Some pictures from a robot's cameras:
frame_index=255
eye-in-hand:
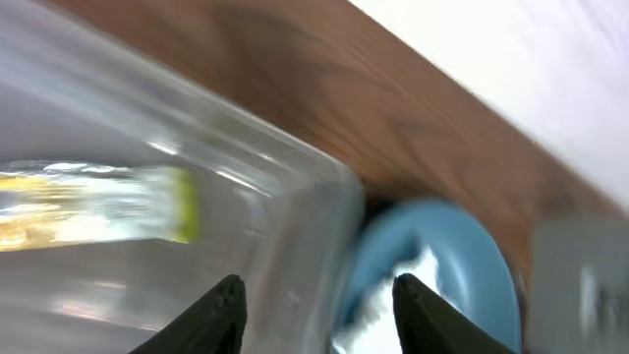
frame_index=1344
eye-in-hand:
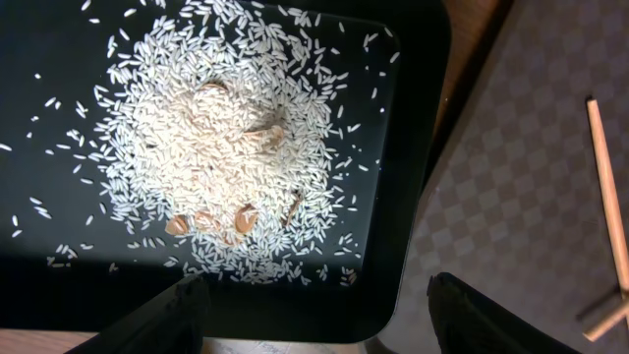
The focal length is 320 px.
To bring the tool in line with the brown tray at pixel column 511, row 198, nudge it right.
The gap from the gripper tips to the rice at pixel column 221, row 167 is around 108 mm.
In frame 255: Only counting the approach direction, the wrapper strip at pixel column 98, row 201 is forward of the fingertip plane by 101 mm.
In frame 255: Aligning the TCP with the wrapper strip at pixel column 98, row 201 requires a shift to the left.
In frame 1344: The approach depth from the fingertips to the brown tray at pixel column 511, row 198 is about 111 mm.
